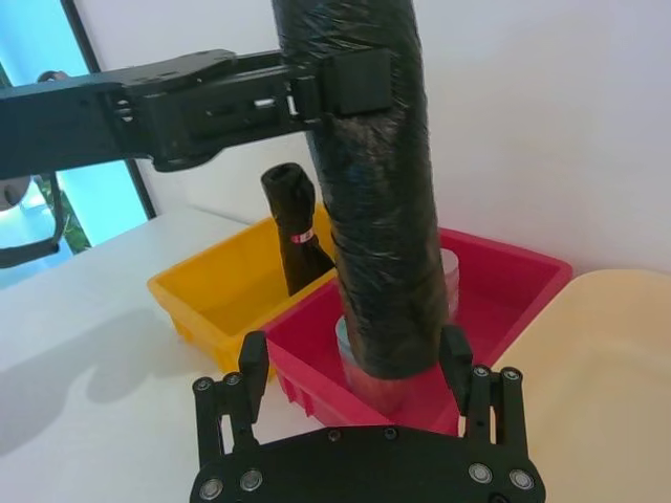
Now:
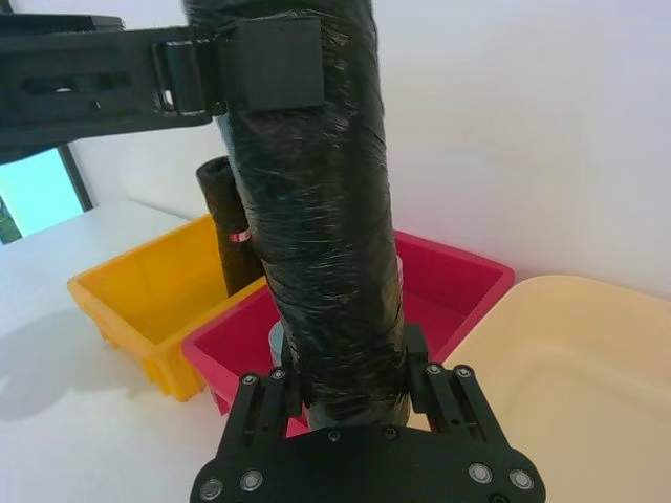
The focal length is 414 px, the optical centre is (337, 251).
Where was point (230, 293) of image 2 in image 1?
[292, 291]
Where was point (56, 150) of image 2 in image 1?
[124, 163]
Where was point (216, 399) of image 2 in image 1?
[285, 388]
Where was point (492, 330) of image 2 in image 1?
[551, 323]
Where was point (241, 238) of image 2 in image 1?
[302, 239]
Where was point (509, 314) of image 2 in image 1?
[568, 308]
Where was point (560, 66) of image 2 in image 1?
[617, 62]
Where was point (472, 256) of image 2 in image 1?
[528, 252]
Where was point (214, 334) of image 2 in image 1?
[282, 327]
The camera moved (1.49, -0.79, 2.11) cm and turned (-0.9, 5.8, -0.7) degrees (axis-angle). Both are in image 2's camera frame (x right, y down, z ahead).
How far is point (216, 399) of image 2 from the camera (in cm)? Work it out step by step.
Same point in image 1: (285, 388)
Lens distortion: small
With the camera's turn undone = (285, 388) rotated by (0.9, -5.8, 0.7) degrees = (240, 382)
Disparity in x = 240 - 216 = 24 px
Pixels from centre = 240 - 337 = -97 px
Depth = (focal length * move right - pixels from centre * move ahead) / disparity = (414 * 1.49 - (-97) * 2.11) / 24 = (616.86 - (-204.67)) / 24 = 821.53 / 24 = 34.2 cm
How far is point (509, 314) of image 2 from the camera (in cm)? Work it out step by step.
Same point in image 1: (568, 308)
Lens distortion: small
With the camera's turn undone = (568, 308) rotated by (0.9, -5.8, 0.7) degrees = (515, 301)
Disparity in y = 301 - 314 = -13 px
Pixels from centre = 301 - 251 = 50 px
Depth = (focal length * move down - pixels from centre * move ahead) / disparity = (414 * (-0.79) - 50 * 2.11) / (-13) = (-327.06 - 105.5) / (-13) = -432.56 / (-13) = 33.3 cm
